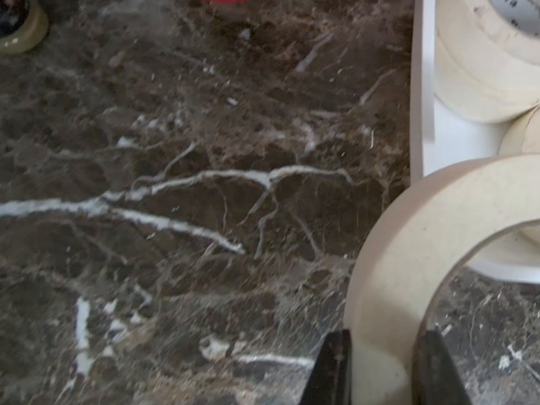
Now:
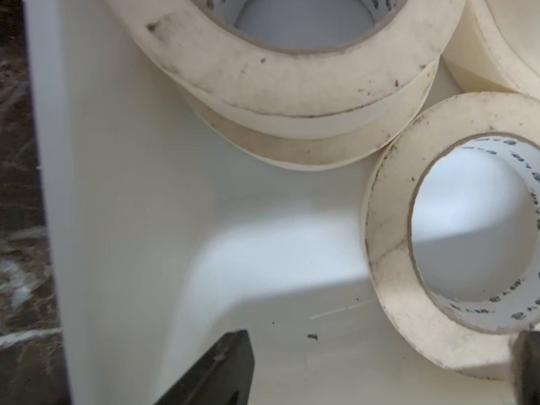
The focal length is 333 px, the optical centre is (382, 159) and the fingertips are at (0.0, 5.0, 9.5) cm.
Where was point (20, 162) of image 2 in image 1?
[322, 74]
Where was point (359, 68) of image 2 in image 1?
out of view
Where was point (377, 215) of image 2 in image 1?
[528, 140]
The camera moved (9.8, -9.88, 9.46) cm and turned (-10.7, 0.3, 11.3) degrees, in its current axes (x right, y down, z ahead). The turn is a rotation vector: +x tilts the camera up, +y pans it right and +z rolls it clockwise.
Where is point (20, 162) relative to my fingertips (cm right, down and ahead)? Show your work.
In image 1: (322, 74)
Lens distortion: small
Corrected for the turn = (322, 74) rotated by (10.7, -0.3, -11.3) degrees = (293, 19)
Parallax in x = 293 - 20 = 273 px
Pixels from centre = 293 - 382 = -89 px
Depth = (focal length * move right - pixels from centre * move ahead) / parallax = (333 * 9.8 - (-89) * 9.46) / 273 = (3263.4 - (-841.94)) / 273 = 4105.34 / 273 = 15.0 cm
Right of the camera = (x - centre x) * depth / focal length = (20 - 382) * 15.0 / 333 = -16.3 cm
Down from the camera = (y - centre y) * depth / focal length = (162 - 159) * 15.0 / 333 = 0.1 cm
From the fingertips = (right, down, depth) - fingertips = (-16.3, 0.1, 15.0) - (0.0, 5.0, 9.5) = (-16.3, -4.9, 5.5) cm
Would closing now pinch that exact spot? no
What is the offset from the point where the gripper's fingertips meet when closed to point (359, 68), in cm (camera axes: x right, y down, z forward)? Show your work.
In image 1: out of view, so can't triangulate
Depth by eye: about 10.2 cm
Right of the camera: about -0.7 cm
Down from the camera: about -2.6 cm
From the fingertips = (right, down, depth) - fingertips = (-0.7, -2.6, 10.2) - (0.0, 5.0, 9.5) = (-0.7, -7.6, 0.7) cm
Would closing now pinch that exact spot? no
